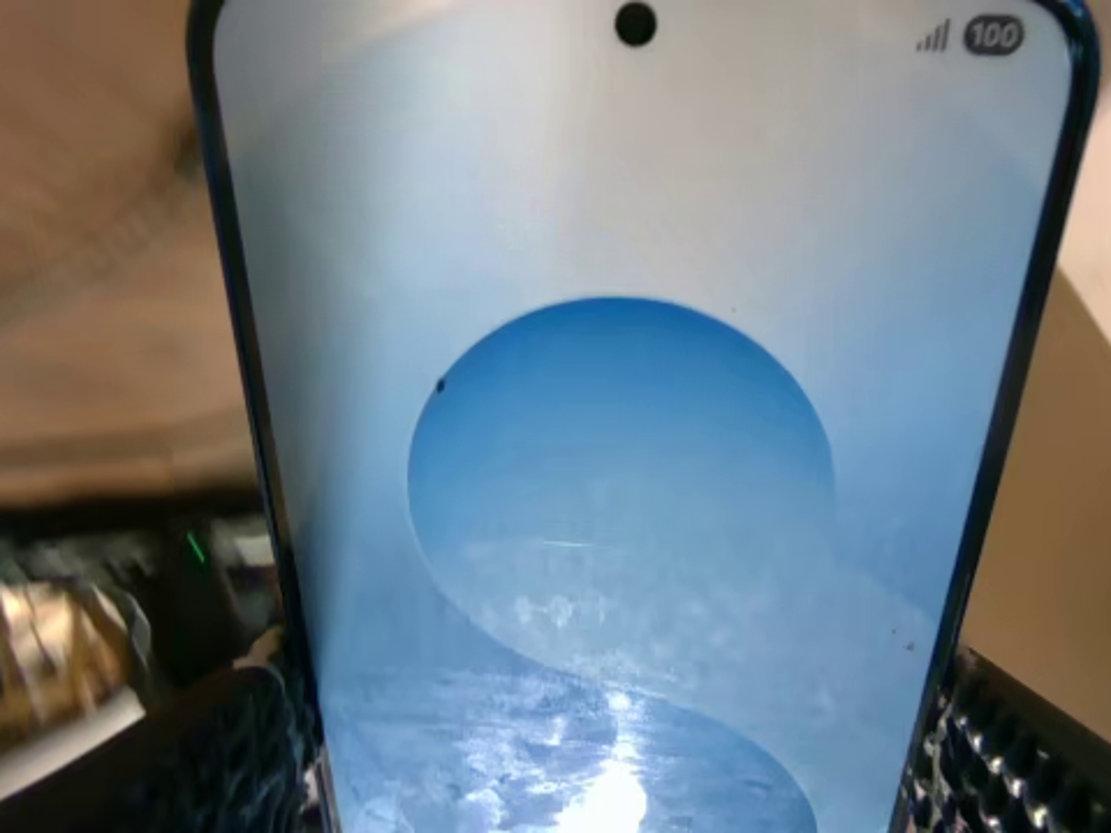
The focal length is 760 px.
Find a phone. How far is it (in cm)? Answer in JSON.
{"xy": [642, 239], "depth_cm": 6.7}
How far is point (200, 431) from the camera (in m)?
0.402
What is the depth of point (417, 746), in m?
0.091
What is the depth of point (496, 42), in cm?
6.1
